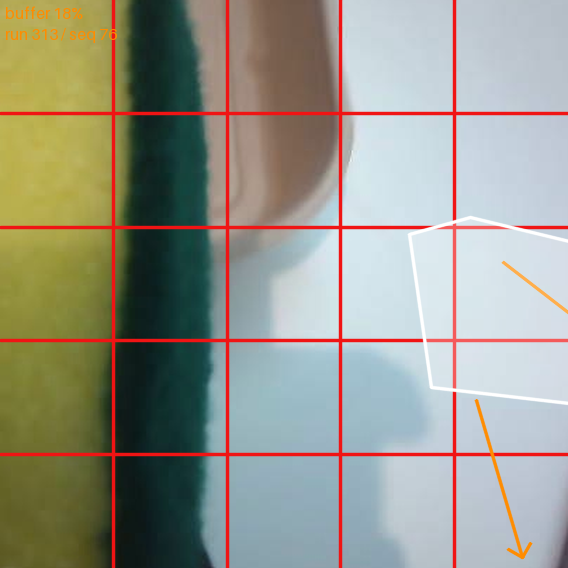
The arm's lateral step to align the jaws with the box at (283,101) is 1.4 inches right.
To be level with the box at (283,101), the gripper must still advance 6.5 inches.
